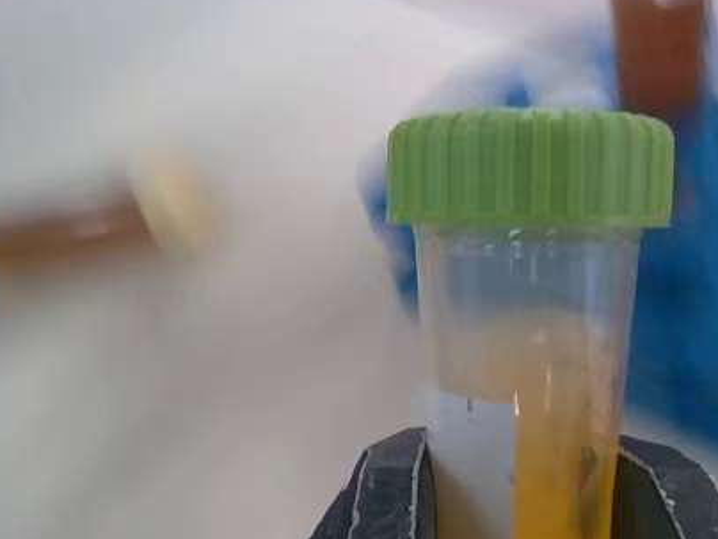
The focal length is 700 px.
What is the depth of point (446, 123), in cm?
7.4
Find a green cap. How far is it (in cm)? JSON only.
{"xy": [486, 166], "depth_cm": 7.3}
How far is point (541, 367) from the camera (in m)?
0.078
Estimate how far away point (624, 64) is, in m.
0.204
